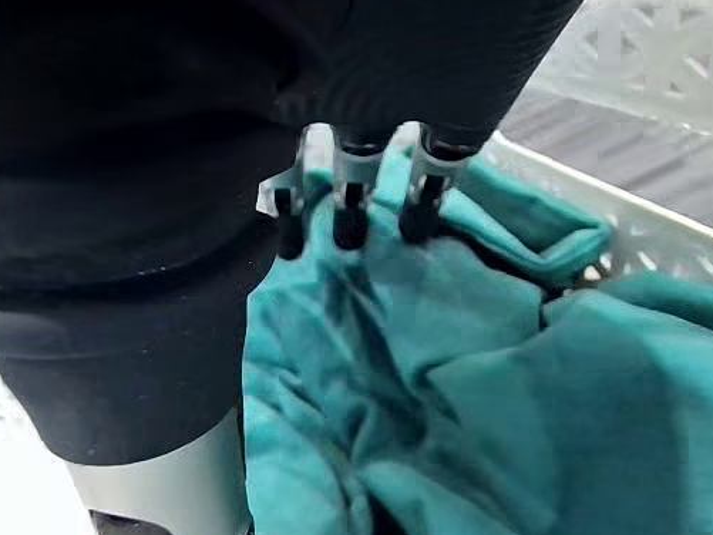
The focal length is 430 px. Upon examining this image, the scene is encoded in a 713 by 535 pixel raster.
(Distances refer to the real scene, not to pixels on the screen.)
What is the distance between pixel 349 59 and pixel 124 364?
0.06 meters

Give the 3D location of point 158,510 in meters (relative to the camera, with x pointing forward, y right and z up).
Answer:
(0.084, -0.039, -0.048)

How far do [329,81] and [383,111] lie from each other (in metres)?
0.02

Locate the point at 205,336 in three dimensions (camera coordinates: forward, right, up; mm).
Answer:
(66, -23, -11)

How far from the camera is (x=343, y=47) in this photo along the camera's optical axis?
2.81 inches

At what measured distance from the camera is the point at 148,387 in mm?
67

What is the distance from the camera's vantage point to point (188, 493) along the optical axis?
0.08 metres

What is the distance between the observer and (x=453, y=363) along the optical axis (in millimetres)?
170

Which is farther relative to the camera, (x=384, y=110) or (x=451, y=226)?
(x=451, y=226)

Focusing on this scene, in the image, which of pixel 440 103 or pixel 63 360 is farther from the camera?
pixel 440 103

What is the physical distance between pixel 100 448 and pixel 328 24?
3.09 inches

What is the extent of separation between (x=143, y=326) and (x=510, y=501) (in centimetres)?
13.1

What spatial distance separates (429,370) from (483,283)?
0.150ft

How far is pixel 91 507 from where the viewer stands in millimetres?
85

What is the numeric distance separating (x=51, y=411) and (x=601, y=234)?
199mm

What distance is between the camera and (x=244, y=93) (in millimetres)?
54

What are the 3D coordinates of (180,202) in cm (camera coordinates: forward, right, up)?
(5.3, -2.2, 0.8)

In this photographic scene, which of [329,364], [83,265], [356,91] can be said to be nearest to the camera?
[83,265]

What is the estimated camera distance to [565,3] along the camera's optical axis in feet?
0.23

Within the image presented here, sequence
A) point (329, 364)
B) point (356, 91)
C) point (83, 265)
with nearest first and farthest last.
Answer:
point (83, 265)
point (356, 91)
point (329, 364)

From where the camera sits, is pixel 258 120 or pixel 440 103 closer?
pixel 258 120

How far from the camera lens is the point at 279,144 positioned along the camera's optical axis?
0.06 m

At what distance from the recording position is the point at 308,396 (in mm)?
185
